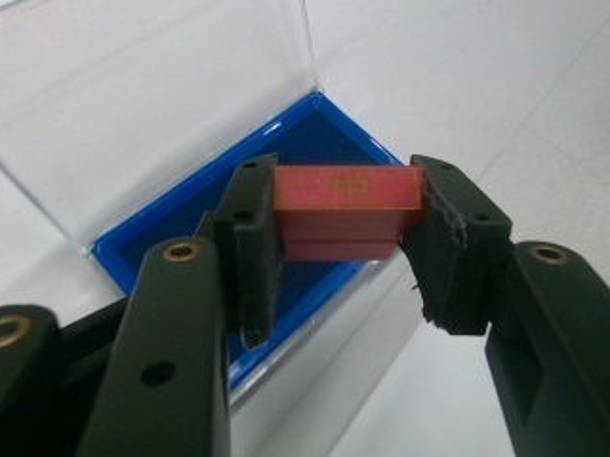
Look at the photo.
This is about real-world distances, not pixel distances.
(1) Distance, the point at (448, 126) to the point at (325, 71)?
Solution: 7.8 cm
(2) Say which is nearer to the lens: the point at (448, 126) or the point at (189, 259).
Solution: the point at (189, 259)
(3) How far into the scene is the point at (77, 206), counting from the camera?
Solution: 19.4 cm
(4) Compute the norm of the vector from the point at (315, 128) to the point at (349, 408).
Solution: 13.0 cm
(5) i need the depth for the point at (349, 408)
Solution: 16.6 cm
